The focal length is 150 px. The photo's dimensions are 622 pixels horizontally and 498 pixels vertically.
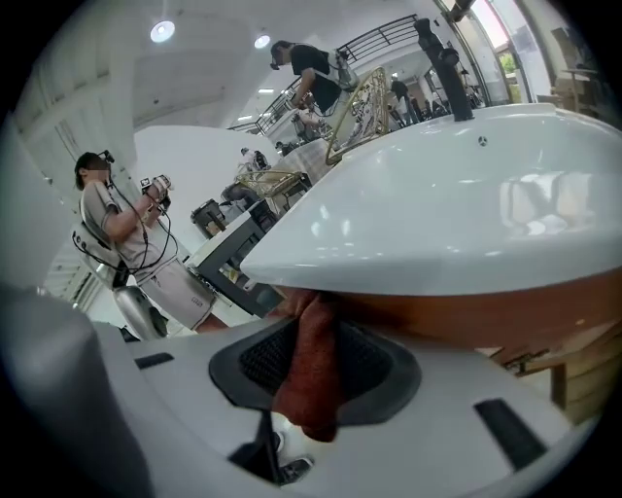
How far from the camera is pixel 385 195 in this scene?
11.1 cm

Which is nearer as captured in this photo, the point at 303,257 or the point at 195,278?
the point at 303,257

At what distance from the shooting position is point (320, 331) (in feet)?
0.318

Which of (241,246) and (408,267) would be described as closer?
(408,267)

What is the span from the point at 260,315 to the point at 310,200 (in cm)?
81.8

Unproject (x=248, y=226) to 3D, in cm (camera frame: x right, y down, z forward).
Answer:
(-37.6, -10.8, 78.2)

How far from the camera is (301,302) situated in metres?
0.106

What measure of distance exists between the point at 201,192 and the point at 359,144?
3226 mm

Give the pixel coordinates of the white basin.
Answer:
(457, 204)

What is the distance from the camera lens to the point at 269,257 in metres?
0.119

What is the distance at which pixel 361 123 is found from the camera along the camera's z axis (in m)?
0.405

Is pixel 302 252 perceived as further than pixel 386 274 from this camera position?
Yes

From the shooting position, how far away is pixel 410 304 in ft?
0.279

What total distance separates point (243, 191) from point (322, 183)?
272.5 cm

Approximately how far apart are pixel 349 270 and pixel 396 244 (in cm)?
2.5

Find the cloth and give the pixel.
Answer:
(309, 384)

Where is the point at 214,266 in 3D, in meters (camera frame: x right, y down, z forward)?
(-0.482, 0.104, 0.618)

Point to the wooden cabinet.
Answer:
(504, 312)

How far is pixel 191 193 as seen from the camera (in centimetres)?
229.9

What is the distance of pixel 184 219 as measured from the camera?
2133 millimetres
